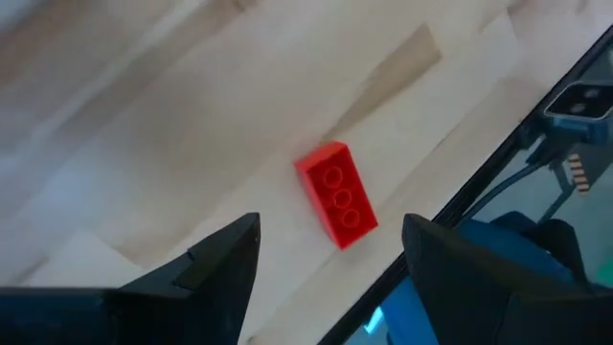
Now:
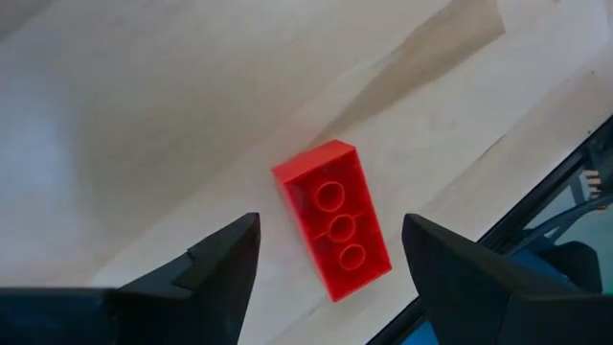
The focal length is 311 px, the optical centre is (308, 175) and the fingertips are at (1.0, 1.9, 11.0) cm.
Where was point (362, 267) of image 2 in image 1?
[358, 225]
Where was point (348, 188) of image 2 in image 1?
[344, 171]
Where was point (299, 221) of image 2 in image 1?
[314, 195]
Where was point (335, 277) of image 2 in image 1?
[340, 233]
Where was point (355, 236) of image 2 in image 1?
[352, 203]
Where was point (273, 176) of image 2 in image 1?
[294, 167]
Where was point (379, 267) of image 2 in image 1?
[369, 225]
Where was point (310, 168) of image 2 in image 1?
[319, 160]
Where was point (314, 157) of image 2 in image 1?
[321, 152]
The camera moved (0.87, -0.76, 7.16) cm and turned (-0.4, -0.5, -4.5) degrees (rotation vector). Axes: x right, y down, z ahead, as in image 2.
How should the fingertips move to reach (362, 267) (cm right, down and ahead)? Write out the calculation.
In image 1: (358, 225)
Lens distortion: small
Without the rotation = (358, 225) rotated by (0.4, 0.5, 4.5) degrees = (357, 227)
Disparity in y = 227 - 267 = -40 px
Pixels from centre = 227 - 175 = 52 px
Depth = (focal length × move down - pixels from centre × move ahead) / disparity = (311 × (-0.76) - 52 × 7.16) / (-40) = (-236.36 - 372.32) / (-40) = -608.68 / (-40) = 15.2 cm
Right of the camera = (x - centre x) × depth / focal length = (362 - 308) × 15.2 / 311 = 2.6 cm
Down from the camera = (y - centre y) × depth / focal length = (267 - 175) × 15.2 / 311 = 4.5 cm
From the fingertips = (right, down, depth) - fingertips = (2.6, 4.5, 15.2) - (1.0, 1.9, 11.0) = (1.6, 2.6, 4.2) cm
Between the fingers? no
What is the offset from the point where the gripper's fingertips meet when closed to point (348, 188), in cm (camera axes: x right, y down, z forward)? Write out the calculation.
In image 1: (344, 171)
Lens distortion: small
Without the rotation = (344, 171) rotated by (0.4, 0.5, 4.5) degrees = (347, 172)
Disparity in y = 172 - 188 = -16 px
Pixels from centre = 172 - 175 = -3 px
Depth = (focal length × move down - pixels from centre × move ahead) / disparity = (311 × (-0.76) - (-3) × 7.16) / (-16) = (-236.36 - (-21.48)) / (-16) = -214.88 / (-16) = 13.4 cm
Right of the camera = (x - centre x) × depth / focal length = (348 - 308) × 13.4 / 311 = 1.7 cm
Down from the camera = (y - centre y) × depth / focal length = (188 - 175) × 13.4 / 311 = 0.6 cm
From the fingertips = (right, down, depth) - fingertips = (1.7, 0.6, 13.4) - (1.0, 1.9, 11.0) = (0.7, -1.3, 2.4) cm
Between the fingers? no
